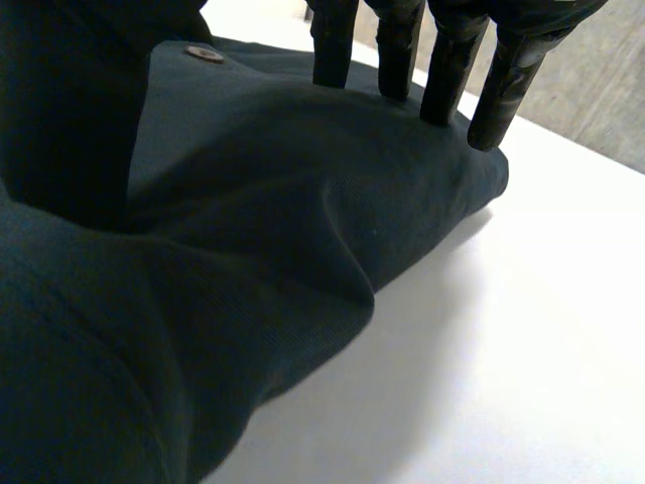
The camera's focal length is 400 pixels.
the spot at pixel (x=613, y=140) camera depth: 48.9 cm
